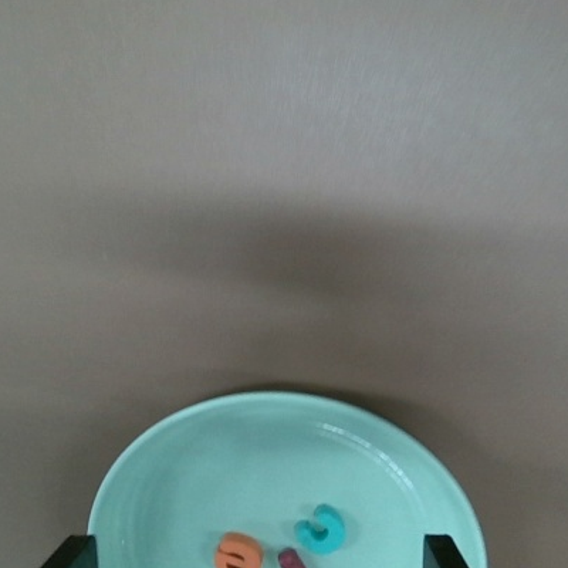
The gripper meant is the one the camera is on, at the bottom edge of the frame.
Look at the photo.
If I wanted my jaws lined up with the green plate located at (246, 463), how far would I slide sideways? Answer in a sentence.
It's 15 mm left.

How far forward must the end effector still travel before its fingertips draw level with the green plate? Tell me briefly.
Still 109 mm.

